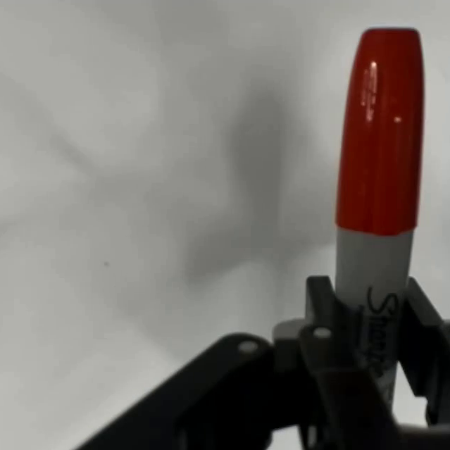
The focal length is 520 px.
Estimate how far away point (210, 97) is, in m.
0.214
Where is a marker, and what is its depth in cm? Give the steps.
Position in the image: (379, 178)
Edge pixels: (336, 211), (416, 217)
Apparent size = √((416 - 336)² + (217 - 211)²) = 80 px
Actual size ≈ 2.2 cm
Distance = focal length × actual size / apparent size = 520 × 2.2 / 80 = 14.3 cm
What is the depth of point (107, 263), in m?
0.228
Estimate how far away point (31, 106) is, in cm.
20.9
